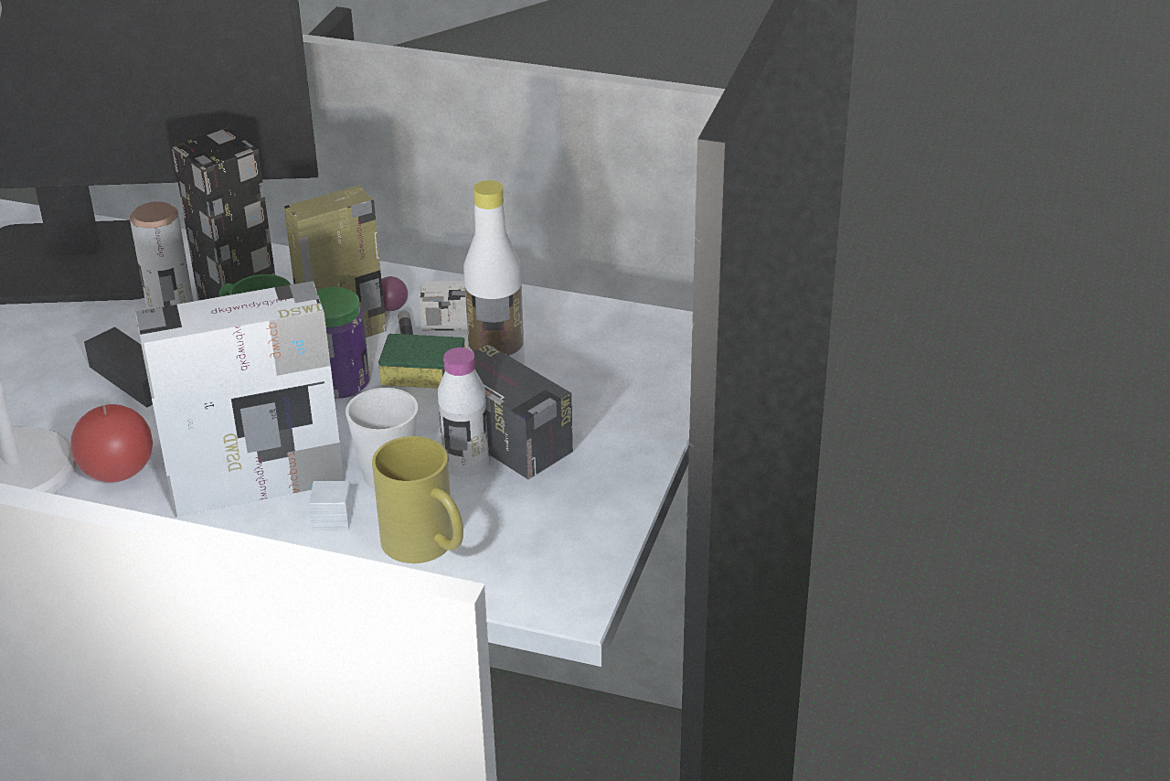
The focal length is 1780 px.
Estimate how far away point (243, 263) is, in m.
1.986
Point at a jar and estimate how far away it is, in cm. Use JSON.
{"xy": [345, 340], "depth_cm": 186.4}
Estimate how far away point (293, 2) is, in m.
1.949
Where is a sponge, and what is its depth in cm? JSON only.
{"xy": [415, 359], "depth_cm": 191.2}
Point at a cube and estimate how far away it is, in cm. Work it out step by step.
Pixel: (331, 506)
Opposite edges: (330, 481), (330, 530)
Size in pixels = 530 - 481 = 49 px
True size ≈ 4.8 cm
Depth = focal length · true size / size in pixels = 1780 · 4.8 / 49 = 174.4 cm
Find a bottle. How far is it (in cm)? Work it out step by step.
Pixel: (462, 414)
Opposite edges: (440, 413), (485, 410)
Size in pixels = √((485 - 440)² + (413 - 410)²) = 45 px
True size ≈ 4.5 cm
Depth = focal length · true size / size in pixels = 1780 · 4.5 / 45 = 178.0 cm
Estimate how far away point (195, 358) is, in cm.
165.8
